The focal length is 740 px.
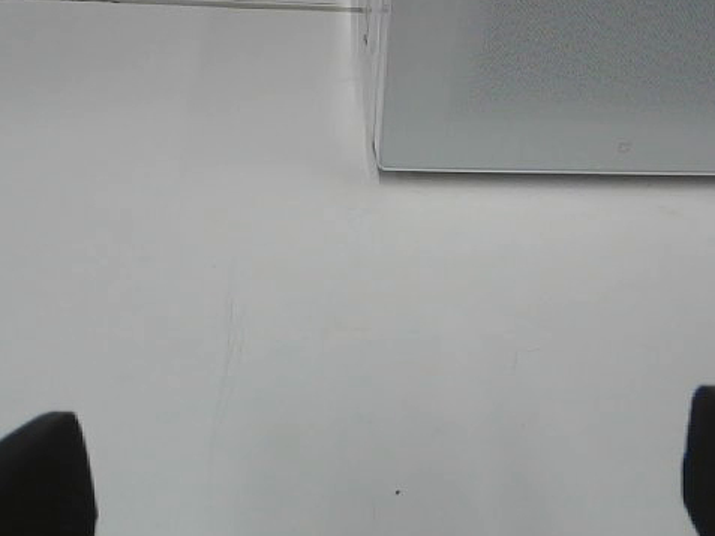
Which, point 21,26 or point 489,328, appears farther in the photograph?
point 21,26

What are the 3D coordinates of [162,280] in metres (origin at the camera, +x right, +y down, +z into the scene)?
(-0.121, 0.008, 0.467)

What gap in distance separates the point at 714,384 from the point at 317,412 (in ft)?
0.731

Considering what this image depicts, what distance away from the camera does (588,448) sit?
0.385m

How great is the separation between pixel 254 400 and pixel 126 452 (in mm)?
69

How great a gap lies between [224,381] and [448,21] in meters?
0.239

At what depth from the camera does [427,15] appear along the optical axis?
412mm

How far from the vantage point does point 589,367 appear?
417 millimetres

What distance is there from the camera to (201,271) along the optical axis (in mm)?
471

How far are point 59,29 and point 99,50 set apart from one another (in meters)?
0.054

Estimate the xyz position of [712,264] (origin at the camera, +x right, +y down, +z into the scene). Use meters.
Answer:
(0.228, -0.002, 0.467)

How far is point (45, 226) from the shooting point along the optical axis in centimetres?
49.9

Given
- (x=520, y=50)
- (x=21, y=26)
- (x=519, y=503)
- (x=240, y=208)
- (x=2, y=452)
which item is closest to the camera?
(x=2, y=452)

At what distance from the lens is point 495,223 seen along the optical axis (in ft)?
1.616

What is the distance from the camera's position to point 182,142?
1.823ft

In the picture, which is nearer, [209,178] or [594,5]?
[594,5]

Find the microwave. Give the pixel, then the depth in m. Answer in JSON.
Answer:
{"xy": [621, 48], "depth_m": 0.430}

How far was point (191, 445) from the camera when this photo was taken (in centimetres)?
39.2
